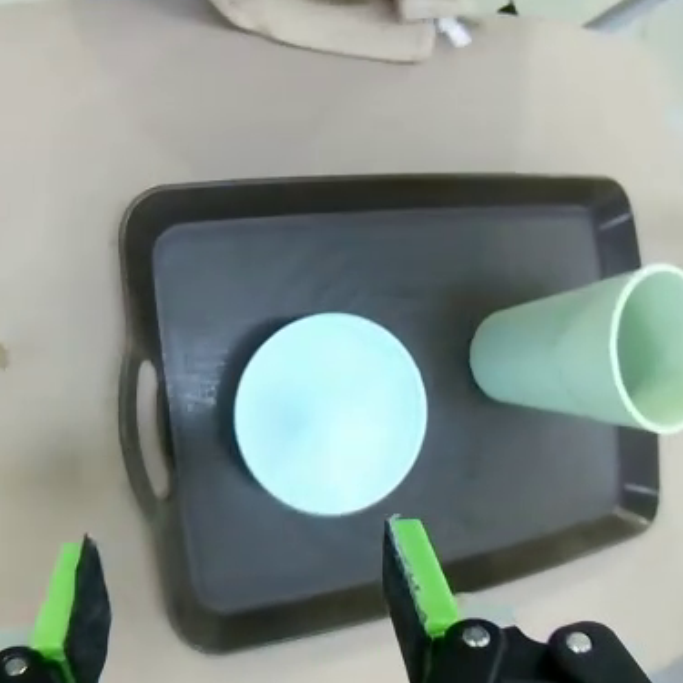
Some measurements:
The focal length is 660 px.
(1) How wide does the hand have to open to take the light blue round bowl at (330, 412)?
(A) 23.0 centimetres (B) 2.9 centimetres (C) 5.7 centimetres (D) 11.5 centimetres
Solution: D
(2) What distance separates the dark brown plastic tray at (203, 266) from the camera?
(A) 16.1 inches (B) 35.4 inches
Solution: A
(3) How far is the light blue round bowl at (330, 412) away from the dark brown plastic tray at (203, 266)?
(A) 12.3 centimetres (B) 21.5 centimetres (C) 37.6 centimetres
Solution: A
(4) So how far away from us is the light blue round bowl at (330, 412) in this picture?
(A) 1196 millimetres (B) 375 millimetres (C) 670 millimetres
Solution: B
